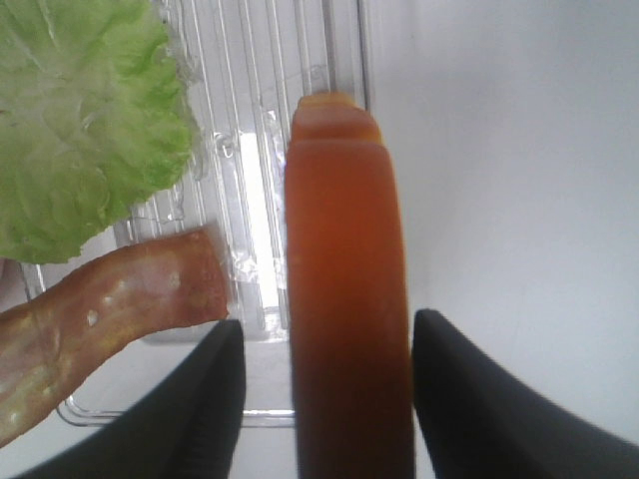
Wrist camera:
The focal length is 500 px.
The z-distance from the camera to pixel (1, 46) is 173 mm.
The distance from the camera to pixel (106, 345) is 217 mm.
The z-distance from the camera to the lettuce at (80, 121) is 201 mm.
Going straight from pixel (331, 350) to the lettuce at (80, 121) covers 169 mm.
